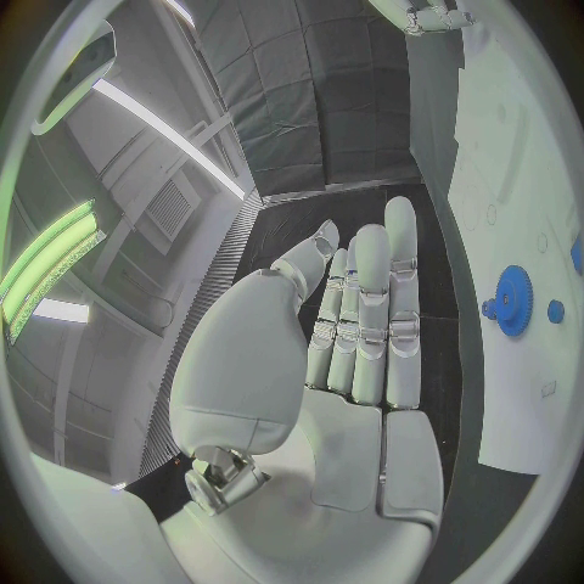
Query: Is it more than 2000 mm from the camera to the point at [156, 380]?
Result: No.
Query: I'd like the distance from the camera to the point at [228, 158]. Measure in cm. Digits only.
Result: 207.0
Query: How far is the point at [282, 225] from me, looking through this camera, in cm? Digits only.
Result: 120.1
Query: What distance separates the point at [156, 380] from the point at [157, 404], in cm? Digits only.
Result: 22.3
